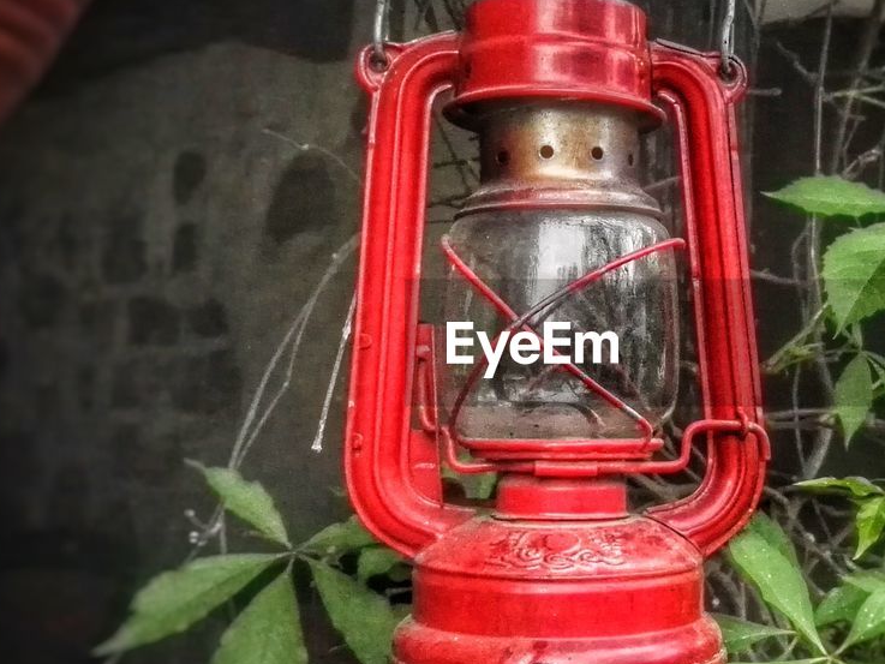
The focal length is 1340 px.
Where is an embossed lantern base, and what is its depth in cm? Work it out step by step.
Pixel: (560, 598)
Opposite edges: (416, 600), (701, 594)
Span in the image = √((701 − 416)² + (600 − 594)²) = 285 px
Real span ≈ 8.1 cm
Distance from the camera = focal length × real span ÷ span in the image = 1340 × 8.1 ÷ 285 = 38.1 cm
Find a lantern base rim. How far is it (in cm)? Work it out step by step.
Pixel: (557, 662)
Opposite edges: (394, 662), (723, 662)
Span in the image = 723 − 394 = 329 px
Real span ≈ 9.2 cm
Distance from the camera = focal length × real span ÷ span in the image = 1340 × 9.2 ÷ 329 = 37.5 cm
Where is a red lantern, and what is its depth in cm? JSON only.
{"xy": [537, 313], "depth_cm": 41.1}
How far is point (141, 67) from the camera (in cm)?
44.3
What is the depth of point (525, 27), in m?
0.397
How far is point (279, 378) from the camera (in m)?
0.462
